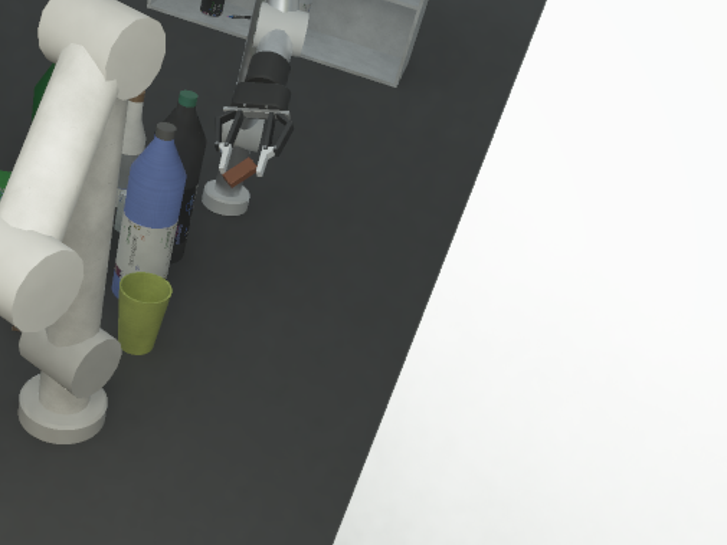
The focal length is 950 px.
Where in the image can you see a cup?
(141, 315)

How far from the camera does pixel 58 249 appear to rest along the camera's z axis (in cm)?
86.7

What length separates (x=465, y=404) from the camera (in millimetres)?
379

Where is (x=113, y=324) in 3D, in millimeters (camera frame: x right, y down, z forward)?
(-401, 83, 1491)

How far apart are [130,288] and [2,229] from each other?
57.5cm

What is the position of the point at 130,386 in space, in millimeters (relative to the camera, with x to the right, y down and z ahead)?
(-347, 169, 1386)

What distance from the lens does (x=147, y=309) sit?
1.39 meters

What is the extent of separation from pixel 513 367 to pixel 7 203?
2.204ft

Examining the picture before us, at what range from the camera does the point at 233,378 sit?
1.47 metres

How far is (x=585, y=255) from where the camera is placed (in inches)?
12.70

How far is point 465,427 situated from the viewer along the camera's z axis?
0.38 m

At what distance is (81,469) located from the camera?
1230 millimetres

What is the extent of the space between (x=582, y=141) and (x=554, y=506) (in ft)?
0.42

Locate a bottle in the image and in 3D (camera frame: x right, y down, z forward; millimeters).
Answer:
(151, 209), at (-327, -98, 1447)

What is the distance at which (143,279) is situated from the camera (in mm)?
1444
